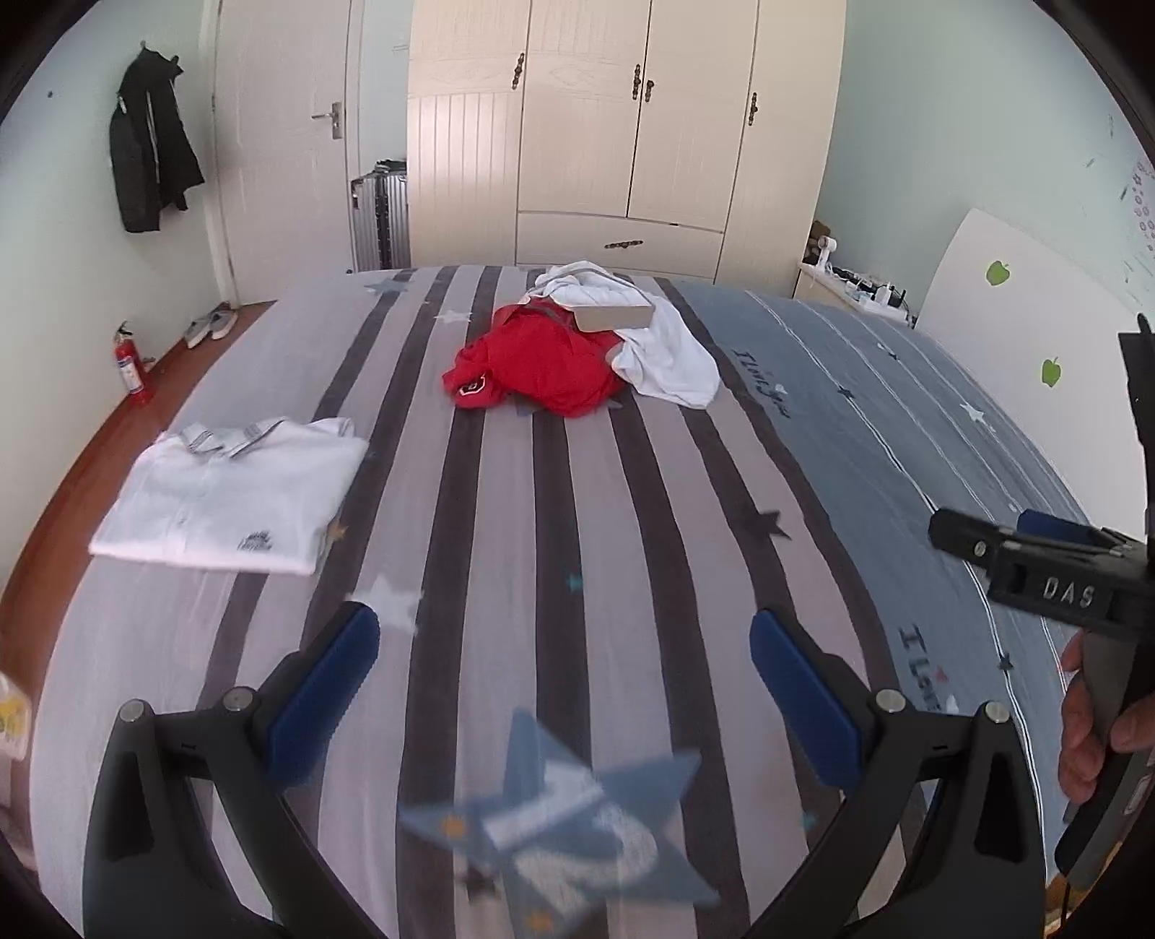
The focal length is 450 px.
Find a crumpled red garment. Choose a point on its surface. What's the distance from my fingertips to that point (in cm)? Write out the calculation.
Where the fingertips would meet: pixel (569, 591), depth ≈ 13.1 cm
Crumpled red garment: pixel (548, 368), depth ≈ 56.9 cm
Ahead = object depth - fingertip depth = 56.9 - 13.1 = 43.8 cm
Right of the fingertips ≈ -2.8 cm
Down from the fingertips ≈ -17.2 cm
Distance = sqrt(ahead^2 + right^2 + down^2) = sqrt(43.8^2 + (-2.8)^2 + (-17.2)^2) = 47.1 cm
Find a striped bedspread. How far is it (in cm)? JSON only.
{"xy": [577, 521], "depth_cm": 45.0}
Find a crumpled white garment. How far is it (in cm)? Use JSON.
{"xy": [665, 347], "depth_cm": 63.7}
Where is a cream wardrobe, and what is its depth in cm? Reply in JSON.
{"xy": [620, 130], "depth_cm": 118.6}
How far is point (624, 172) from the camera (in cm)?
129.9
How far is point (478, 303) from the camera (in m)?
0.809
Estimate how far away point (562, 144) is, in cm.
121.3
